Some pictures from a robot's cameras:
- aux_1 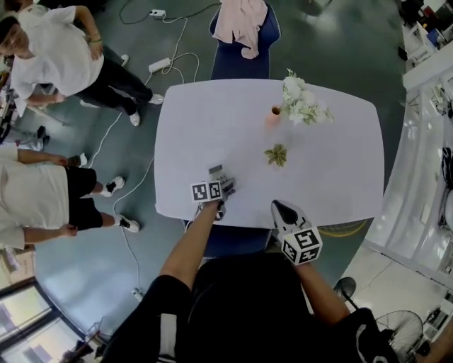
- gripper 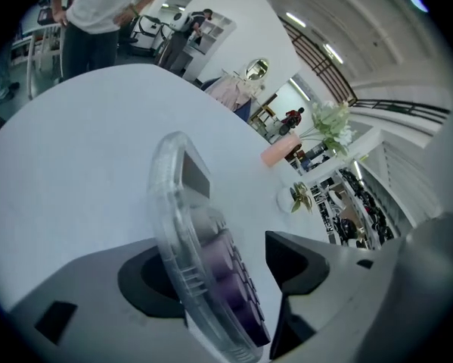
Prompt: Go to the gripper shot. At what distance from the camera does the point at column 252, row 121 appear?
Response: ~2867 millimetres

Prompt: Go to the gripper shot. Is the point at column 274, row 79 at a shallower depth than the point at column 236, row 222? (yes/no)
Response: no

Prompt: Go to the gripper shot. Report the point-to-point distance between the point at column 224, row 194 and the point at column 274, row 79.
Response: ~3076 millimetres

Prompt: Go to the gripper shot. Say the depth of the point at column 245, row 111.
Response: ~826 millimetres

